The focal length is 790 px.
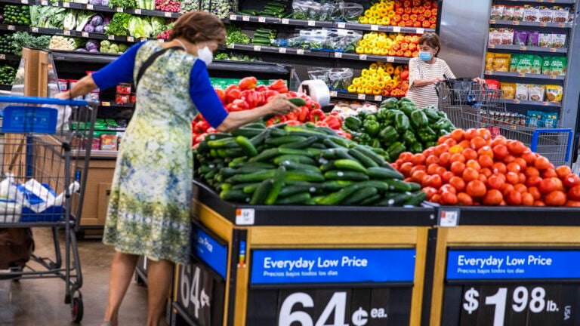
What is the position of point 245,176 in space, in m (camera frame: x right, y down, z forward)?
(-0.19, 0.06, 3.33)

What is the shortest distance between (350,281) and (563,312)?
1106mm

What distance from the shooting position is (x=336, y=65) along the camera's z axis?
373 inches

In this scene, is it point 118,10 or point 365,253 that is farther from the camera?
point 118,10

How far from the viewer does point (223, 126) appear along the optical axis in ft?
11.7

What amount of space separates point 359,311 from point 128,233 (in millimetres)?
1112

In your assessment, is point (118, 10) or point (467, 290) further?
point (118, 10)

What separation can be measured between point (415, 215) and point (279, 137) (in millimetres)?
699

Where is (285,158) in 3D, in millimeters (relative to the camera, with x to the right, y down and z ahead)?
(-21, -18, 3379)

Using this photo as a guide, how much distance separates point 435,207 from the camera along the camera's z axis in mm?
3475

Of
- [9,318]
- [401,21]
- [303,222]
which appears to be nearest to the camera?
[303,222]

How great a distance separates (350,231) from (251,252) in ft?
1.45

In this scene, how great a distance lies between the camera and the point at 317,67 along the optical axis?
9312 millimetres

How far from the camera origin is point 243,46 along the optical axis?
928 cm

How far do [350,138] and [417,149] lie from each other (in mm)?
376

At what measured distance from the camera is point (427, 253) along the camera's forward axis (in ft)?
11.4

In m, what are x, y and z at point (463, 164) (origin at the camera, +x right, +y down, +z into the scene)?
(0.83, 0.01, 3.74)

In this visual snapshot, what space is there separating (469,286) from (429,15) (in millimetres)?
6109

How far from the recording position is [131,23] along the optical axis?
31.6ft

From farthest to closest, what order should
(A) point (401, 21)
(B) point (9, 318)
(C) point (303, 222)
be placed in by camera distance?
(A) point (401, 21)
(B) point (9, 318)
(C) point (303, 222)

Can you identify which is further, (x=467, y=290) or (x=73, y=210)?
(x=73, y=210)

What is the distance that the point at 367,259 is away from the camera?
11.1 ft

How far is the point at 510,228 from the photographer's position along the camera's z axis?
3.58 meters
